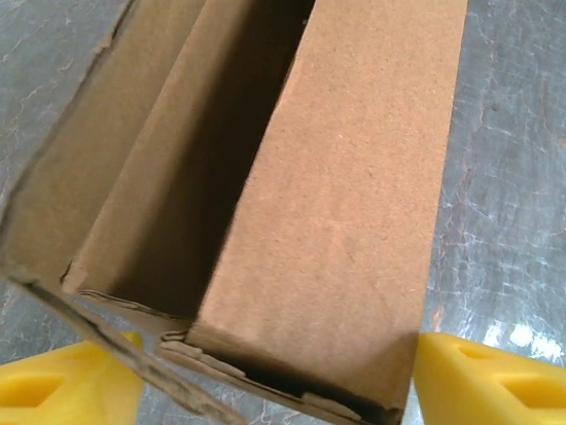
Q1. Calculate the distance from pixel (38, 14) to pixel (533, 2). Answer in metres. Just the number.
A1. 0.440

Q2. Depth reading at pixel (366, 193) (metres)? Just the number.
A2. 0.116

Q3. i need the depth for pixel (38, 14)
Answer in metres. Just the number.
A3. 0.298

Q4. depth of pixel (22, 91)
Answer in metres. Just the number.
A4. 0.273

